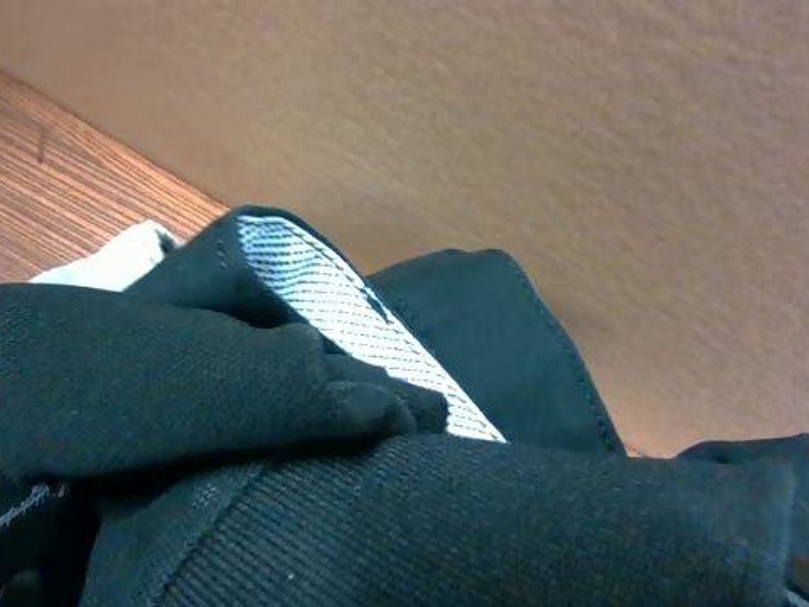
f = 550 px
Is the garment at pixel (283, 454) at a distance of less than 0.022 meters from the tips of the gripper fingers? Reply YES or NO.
NO
